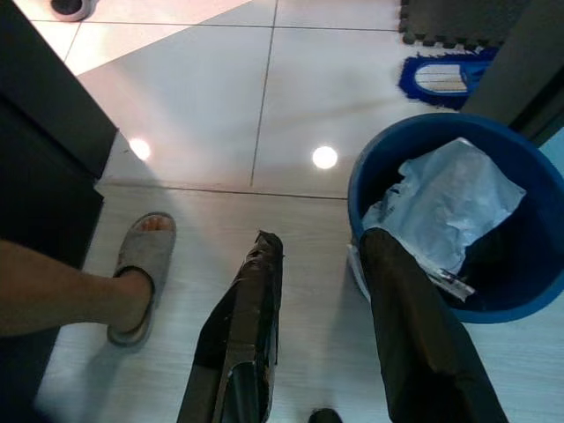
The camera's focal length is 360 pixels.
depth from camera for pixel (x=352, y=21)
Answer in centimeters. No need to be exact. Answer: The z-distance from the camera to pixel (x=352, y=21) is 95 cm.
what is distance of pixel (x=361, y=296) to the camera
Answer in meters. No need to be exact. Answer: The z-distance from the camera to pixel (x=361, y=296) is 0.68 m.
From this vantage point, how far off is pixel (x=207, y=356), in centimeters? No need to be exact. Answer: The depth of pixel (x=207, y=356) is 7 cm.
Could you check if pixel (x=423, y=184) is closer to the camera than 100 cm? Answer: Yep.
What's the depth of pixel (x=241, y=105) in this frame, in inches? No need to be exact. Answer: Pixel (x=241, y=105) lies at roughly 34 in from the camera.
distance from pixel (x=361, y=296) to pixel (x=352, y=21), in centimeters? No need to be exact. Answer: The direct distance between pixel (x=361, y=296) and pixel (x=352, y=21) works out to 72 cm.
